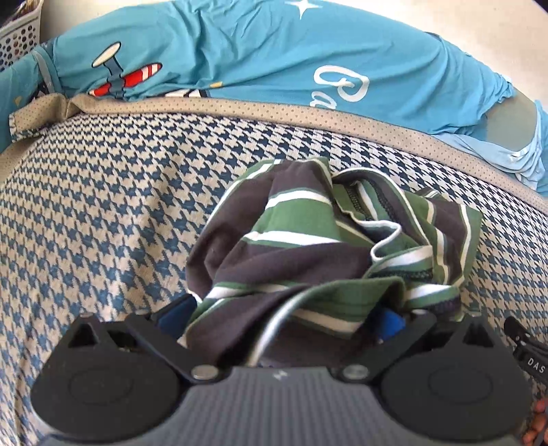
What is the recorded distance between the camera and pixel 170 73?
1.002 feet

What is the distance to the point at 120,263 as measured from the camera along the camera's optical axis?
189mm

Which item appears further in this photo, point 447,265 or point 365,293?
point 447,265

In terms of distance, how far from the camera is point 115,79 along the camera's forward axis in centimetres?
31.0

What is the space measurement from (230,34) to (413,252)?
1.163 feet

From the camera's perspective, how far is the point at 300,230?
14.5 cm

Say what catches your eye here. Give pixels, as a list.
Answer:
- perforated basket (19, 41)

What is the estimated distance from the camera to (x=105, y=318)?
0.162 m

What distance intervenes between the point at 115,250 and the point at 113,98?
310 millimetres

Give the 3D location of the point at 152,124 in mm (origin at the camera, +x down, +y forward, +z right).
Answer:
(-156, 300, -179)

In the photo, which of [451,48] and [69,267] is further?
[451,48]

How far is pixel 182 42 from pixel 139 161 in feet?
0.646

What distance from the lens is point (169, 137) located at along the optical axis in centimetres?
28.1

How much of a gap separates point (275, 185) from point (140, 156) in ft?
0.644

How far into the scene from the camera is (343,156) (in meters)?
0.291

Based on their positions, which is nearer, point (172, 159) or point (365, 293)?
point (365, 293)

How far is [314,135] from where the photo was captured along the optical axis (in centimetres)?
31.2

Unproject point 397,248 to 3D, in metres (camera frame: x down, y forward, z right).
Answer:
(0.007, 0.131, 0.065)
